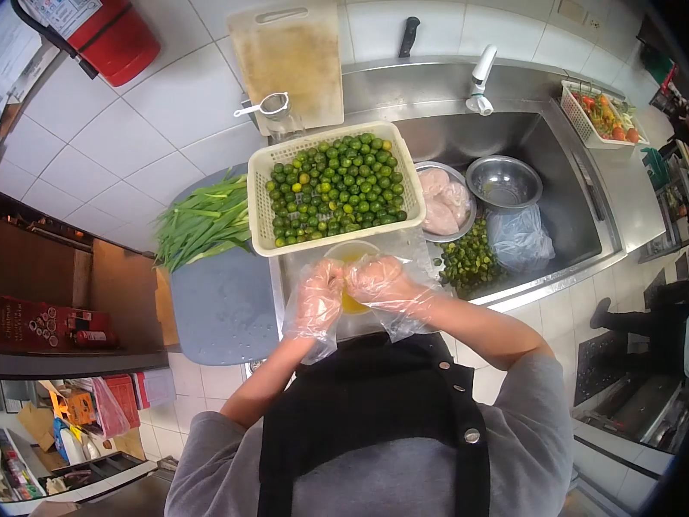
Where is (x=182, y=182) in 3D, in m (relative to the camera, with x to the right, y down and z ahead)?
(-0.698, -0.332, 0.964)

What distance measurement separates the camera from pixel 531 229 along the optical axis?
0.84 m

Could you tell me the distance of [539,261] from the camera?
2.568 feet

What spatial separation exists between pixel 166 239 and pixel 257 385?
0.67 m

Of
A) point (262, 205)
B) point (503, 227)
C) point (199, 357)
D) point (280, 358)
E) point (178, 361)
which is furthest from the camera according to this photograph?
point (178, 361)

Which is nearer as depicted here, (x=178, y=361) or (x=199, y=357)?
(x=199, y=357)

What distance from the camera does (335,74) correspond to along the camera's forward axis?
20.71 inches

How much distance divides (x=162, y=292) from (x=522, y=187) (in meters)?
2.02

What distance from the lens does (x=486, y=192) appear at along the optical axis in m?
0.92

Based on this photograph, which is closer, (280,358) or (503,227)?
(280,358)

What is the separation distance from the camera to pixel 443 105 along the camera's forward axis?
26.66 inches

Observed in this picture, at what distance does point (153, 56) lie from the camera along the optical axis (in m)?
0.28

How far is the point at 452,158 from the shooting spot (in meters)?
0.92

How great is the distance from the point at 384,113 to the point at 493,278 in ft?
2.21

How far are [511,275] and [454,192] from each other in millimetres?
375

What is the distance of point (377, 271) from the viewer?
0.39 meters

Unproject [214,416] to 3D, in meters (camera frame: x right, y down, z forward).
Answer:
(-0.176, 0.224, 0.289)

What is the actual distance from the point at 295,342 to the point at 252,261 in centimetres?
43.3

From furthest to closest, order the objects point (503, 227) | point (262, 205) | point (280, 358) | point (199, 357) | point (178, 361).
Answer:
point (178, 361), point (503, 227), point (199, 357), point (262, 205), point (280, 358)

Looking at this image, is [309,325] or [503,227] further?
[503,227]

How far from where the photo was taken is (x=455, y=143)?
2.931 ft

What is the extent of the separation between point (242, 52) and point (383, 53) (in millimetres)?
346

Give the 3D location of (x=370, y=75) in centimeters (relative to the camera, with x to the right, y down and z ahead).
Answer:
(9.2, -56.1, 67.0)
